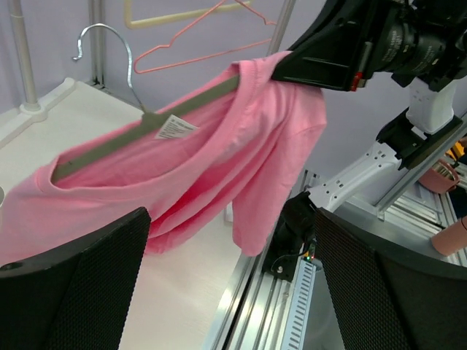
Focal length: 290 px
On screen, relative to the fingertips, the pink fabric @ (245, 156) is higher.
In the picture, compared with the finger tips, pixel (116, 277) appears lower.
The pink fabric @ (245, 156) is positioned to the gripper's right.
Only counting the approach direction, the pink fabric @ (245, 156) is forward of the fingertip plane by 5.6 inches.
